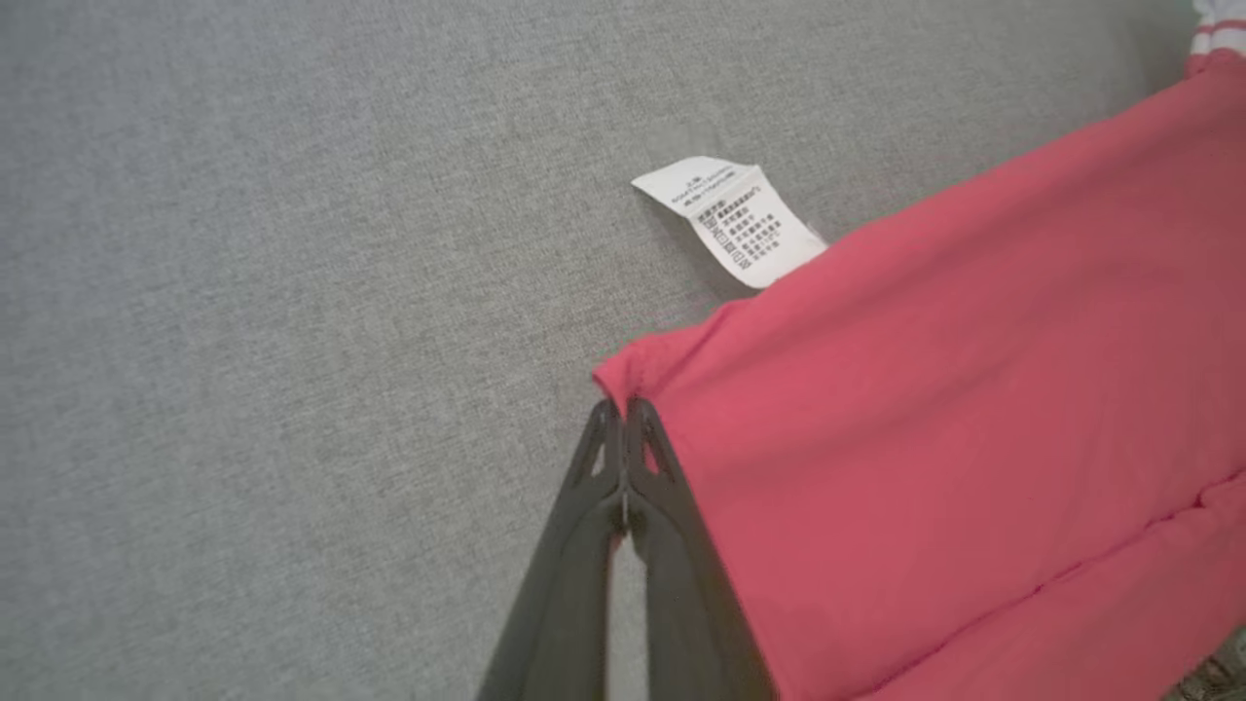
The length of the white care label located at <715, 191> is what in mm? 52
